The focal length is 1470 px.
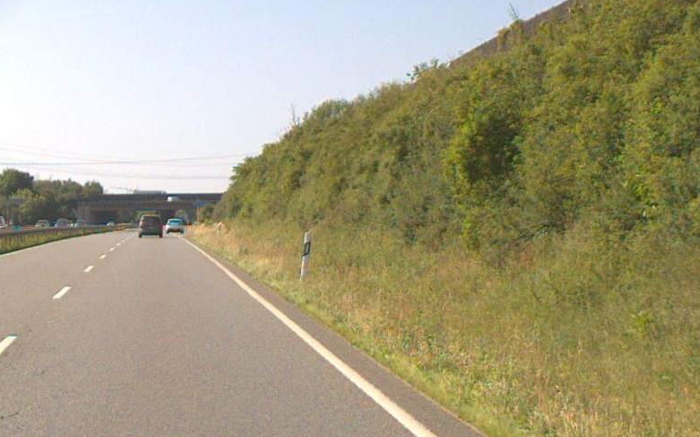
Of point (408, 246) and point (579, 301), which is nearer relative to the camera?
point (579, 301)

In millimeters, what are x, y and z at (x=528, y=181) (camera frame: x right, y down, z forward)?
(2840, -570, 23991)

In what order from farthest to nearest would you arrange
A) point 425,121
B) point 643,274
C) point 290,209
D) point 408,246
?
1. point 290,209
2. point 425,121
3. point 408,246
4. point 643,274

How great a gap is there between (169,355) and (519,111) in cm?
1404

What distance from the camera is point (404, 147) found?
4089 centimetres

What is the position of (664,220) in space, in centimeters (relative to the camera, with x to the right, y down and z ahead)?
(390, 2, 1897)

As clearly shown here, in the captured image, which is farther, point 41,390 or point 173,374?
point 173,374

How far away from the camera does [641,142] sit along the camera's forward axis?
21473mm

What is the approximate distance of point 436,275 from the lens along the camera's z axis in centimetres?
2984

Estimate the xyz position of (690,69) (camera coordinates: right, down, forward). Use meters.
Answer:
(4.48, -1.88, 20.08)

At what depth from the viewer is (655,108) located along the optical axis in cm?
2103

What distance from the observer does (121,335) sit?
1801 centimetres

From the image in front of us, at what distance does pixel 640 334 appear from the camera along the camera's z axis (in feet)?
53.8

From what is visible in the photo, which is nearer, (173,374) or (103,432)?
(103,432)

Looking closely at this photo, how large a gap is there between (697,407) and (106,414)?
4725 mm

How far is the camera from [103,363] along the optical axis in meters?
14.7

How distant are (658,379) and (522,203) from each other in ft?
41.7

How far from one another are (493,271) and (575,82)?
3655mm

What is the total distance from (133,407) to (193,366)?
3212 mm

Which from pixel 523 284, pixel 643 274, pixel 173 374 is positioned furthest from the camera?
pixel 523 284

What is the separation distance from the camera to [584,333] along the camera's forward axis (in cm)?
1733

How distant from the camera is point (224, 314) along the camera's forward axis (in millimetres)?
21933

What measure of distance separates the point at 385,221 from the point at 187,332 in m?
20.6
